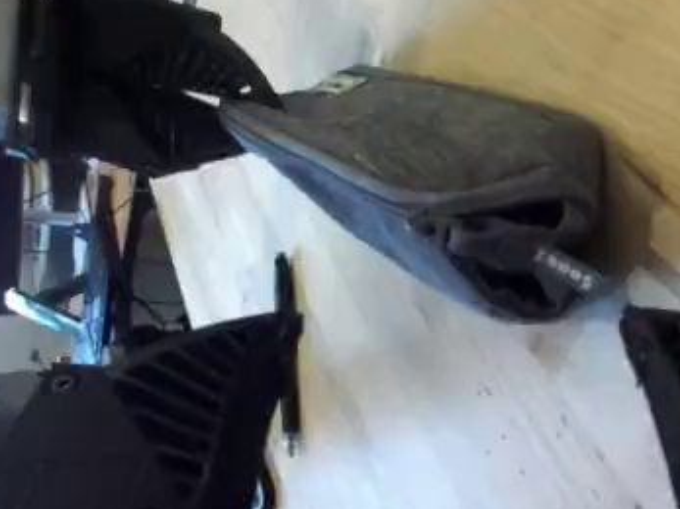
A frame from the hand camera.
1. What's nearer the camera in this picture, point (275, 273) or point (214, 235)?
Point (275, 273)
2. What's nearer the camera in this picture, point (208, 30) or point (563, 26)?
Point (563, 26)
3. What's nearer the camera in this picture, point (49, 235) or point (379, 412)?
Point (379, 412)
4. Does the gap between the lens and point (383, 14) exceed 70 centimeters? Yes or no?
No
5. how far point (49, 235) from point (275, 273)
240.0 centimeters
